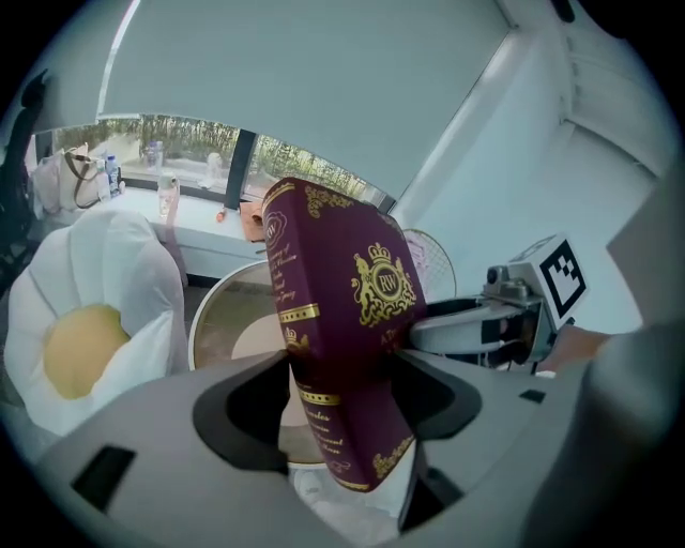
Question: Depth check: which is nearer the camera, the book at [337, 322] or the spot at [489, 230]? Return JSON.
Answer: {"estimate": "book at [337, 322]"}

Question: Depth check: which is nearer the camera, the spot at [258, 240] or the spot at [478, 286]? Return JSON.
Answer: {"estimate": "spot at [258, 240]"}

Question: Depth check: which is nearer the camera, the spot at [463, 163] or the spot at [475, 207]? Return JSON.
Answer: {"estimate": "spot at [463, 163]"}

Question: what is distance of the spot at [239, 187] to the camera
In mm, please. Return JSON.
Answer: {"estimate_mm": 681}

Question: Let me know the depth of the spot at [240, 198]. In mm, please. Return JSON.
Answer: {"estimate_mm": 733}

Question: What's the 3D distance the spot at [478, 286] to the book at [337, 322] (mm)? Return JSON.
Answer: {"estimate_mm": 1056}

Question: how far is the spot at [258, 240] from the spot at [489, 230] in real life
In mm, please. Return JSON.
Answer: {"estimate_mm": 1297}

